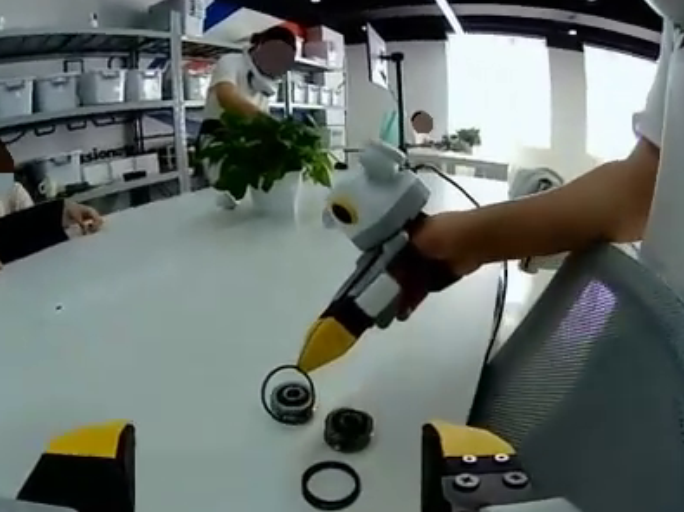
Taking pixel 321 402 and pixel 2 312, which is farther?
pixel 2 312

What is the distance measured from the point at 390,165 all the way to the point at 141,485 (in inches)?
13.00

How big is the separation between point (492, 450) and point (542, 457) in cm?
19.5

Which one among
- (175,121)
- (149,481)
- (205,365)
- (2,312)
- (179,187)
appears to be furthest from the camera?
(179,187)

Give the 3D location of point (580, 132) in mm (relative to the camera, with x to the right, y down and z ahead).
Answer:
(3750, -1873, 4529)

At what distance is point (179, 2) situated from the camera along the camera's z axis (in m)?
2.238

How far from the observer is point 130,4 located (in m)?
2.317

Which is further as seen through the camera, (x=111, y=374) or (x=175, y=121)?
(x=175, y=121)

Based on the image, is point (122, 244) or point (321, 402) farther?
point (122, 244)

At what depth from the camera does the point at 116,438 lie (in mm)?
83

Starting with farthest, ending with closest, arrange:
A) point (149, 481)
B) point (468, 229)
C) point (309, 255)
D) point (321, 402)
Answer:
point (309, 255) → point (321, 402) → point (468, 229) → point (149, 481)

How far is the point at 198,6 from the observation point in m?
2.422

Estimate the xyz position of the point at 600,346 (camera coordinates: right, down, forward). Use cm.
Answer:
(20.8, 6.9, 23.1)

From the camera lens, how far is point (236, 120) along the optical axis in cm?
93.1

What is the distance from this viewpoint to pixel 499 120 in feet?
16.359

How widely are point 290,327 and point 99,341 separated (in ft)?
0.852

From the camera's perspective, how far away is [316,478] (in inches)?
9.86

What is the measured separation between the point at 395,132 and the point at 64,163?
2.173 m

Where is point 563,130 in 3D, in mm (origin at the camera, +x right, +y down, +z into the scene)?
(3473, -1897, 4647)

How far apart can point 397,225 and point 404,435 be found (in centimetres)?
18.5

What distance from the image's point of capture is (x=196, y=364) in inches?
14.92

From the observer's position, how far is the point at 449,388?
36.0 cm

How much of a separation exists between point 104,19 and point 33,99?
4.484 ft
